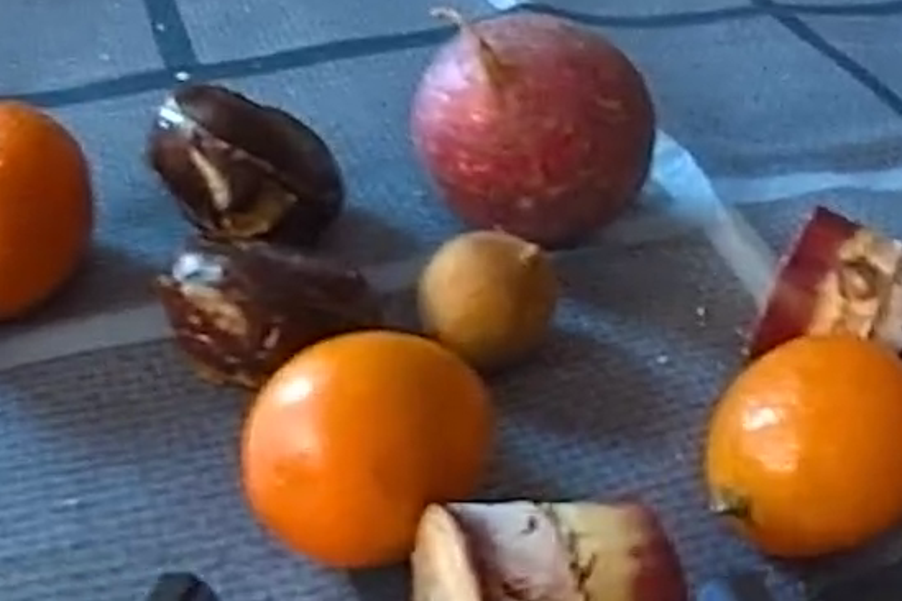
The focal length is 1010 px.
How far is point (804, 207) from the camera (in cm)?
23.1
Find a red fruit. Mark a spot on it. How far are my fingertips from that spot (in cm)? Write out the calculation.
Where the fingertips would meet: at (455, 600), depth ≈ 13.1 cm
Red fruit: at (536, 122), depth ≈ 19.1 cm
Ahead = object depth − fingertip depth = 19.1 − 13.1 = 6.0 cm
Right of the fingertips ≈ 1.6 cm
Down from the fingertips ≈ -7.7 cm
Total distance = √(ahead² + right² + down²) = √(6.0² + 1.6² + (-7.7)²) = 9.9 cm
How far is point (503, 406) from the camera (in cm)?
18.3
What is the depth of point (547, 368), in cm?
19.1
